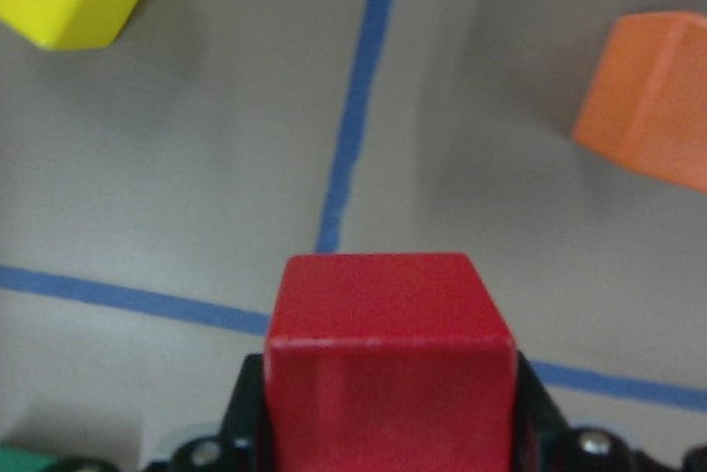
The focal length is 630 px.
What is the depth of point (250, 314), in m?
0.260
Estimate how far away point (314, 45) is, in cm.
23.7
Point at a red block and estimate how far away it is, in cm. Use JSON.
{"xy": [390, 350], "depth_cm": 12.7}
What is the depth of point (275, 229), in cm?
25.2
